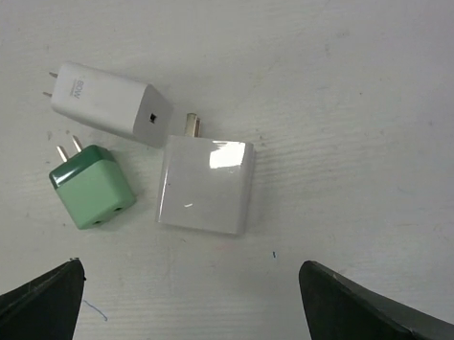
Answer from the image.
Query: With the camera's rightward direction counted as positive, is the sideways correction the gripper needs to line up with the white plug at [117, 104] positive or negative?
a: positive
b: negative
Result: b
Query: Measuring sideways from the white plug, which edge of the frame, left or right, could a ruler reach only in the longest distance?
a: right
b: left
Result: a
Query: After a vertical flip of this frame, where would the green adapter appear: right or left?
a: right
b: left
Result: b
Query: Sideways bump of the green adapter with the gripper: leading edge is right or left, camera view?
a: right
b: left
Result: b
